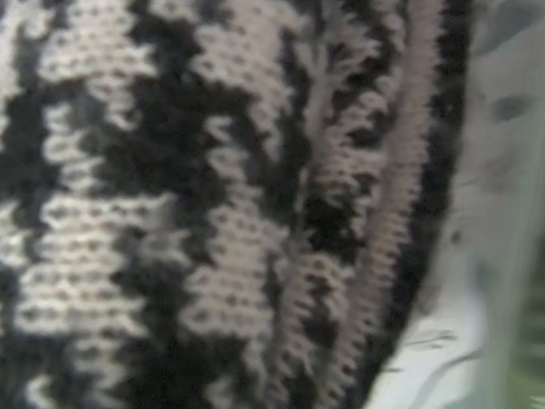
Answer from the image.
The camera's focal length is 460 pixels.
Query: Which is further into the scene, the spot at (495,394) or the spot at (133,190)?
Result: The more distant is the spot at (495,394).
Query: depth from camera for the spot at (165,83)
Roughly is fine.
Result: Depth: 6 cm.
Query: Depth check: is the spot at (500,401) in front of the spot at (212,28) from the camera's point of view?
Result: no
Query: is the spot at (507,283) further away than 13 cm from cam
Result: yes
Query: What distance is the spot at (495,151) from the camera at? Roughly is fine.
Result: I'd say 25 cm.
